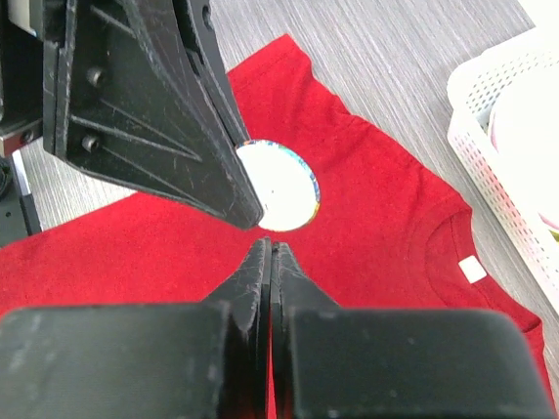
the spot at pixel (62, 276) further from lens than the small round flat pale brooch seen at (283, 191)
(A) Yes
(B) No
A

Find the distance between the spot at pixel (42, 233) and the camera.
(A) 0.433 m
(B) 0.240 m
A

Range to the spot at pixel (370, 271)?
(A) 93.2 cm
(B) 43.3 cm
B

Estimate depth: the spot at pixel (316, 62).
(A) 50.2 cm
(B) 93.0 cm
A

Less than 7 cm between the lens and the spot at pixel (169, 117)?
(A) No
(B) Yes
A

